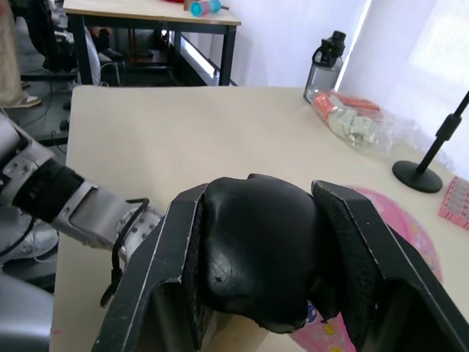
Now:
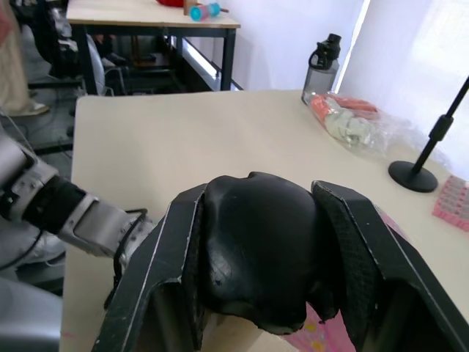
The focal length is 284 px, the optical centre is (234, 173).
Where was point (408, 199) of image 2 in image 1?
[413, 199]
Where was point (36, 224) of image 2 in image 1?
[28, 211]
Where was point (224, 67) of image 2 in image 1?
[223, 65]
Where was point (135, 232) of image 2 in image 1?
[136, 223]
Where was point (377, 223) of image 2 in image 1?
on the gripper
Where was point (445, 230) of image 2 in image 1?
[452, 231]
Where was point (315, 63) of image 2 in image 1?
[319, 60]
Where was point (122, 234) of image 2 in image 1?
[122, 225]
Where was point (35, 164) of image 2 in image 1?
[29, 145]
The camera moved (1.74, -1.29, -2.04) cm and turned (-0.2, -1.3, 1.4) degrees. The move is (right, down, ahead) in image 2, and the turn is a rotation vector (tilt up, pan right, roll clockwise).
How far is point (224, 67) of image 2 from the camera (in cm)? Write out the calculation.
In image 1: (223, 65)
Lens distortion: small
Corrected for the turn = (223, 65) rotated by (0.2, 1.3, -1.4) degrees = (227, 64)
Shift in x = 227 - 224 = 3 px, too small to triangulate
Depth ~ 170.4 cm
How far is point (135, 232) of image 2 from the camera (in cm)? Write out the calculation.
In image 1: (136, 223)
Lens distortion: small
Corrected for the turn = (136, 223) rotated by (0.2, 1.3, -1.4) degrees = (144, 224)
Shift in x = 144 - 135 = 9 px, too small to triangulate
Depth ~ 31.9 cm
